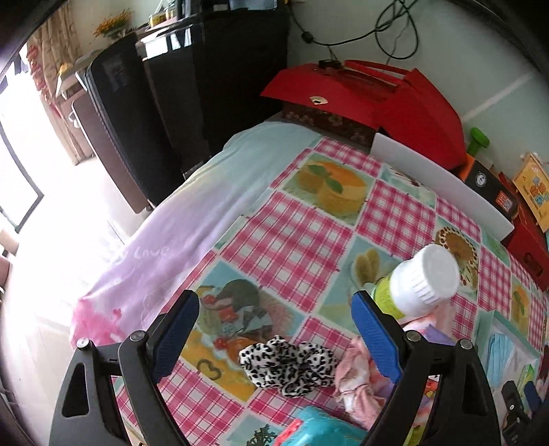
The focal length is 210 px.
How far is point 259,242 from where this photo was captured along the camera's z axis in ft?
0.818

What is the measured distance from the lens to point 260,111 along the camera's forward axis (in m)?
0.557

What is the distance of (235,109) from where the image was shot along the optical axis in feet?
1.699

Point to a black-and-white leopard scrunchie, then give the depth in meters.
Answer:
[288, 365], 0.159 meters

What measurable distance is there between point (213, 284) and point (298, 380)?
5.21 inches

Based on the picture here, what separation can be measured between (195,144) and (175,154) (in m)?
0.134

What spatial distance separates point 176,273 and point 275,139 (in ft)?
0.946

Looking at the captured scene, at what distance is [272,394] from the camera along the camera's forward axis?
166mm

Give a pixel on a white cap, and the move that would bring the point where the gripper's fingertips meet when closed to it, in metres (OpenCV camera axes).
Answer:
(422,278), offset (0.112, -0.003, -0.003)

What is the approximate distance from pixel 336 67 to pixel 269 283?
58.1 centimetres

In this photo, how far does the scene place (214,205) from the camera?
28.0 centimetres

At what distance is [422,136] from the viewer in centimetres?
29.5

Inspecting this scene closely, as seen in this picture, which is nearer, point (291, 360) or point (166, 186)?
point (291, 360)

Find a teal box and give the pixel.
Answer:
(319,429)

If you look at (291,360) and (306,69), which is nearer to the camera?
(291,360)

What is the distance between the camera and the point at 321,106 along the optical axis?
0.399 metres

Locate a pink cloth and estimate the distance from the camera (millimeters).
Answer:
(357, 381), 136 millimeters

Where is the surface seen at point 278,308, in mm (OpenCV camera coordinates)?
(5, 77, 213)

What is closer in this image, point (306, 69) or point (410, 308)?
point (410, 308)

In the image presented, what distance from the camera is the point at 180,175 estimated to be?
0.569m

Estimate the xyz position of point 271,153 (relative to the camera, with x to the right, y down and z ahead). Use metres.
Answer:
(-0.003, -0.141, 0.341)
